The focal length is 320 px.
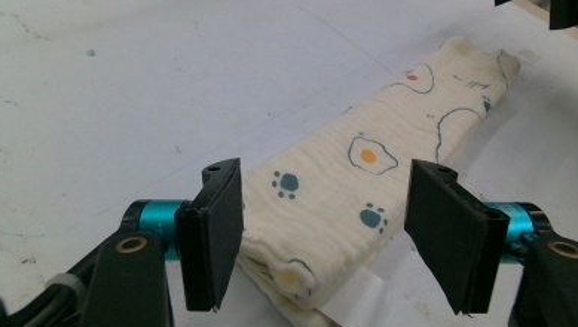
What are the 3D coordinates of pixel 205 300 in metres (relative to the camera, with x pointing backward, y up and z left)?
(-0.074, -0.032, 0.019)

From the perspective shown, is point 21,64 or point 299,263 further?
point 21,64

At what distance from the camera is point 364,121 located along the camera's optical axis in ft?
0.675

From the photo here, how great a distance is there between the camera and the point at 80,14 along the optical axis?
24.4cm

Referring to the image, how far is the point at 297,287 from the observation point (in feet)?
0.422

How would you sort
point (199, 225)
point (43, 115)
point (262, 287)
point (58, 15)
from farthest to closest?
point (58, 15), point (43, 115), point (262, 287), point (199, 225)

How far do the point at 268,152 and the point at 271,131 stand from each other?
1.8cm

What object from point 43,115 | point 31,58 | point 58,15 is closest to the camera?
point 43,115

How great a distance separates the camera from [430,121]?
0.715ft

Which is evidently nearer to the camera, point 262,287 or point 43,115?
point 262,287

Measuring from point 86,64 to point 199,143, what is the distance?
0.098 metres

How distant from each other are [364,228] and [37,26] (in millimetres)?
257

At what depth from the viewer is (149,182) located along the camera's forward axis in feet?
0.570

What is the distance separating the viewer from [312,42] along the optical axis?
0.287 metres

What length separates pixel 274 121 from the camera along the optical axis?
0.720 feet

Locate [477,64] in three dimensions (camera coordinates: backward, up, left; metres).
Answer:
(-0.279, 0.087, -0.166)

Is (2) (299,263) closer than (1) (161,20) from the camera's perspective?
Yes

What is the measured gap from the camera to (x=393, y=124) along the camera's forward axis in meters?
0.210

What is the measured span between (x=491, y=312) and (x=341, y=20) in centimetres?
27.6

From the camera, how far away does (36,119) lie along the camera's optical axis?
0.182 m

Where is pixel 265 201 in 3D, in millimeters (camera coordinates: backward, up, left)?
(-157, -19, 11)

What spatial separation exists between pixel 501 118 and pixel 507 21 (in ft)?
0.722

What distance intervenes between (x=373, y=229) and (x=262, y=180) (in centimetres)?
6.0
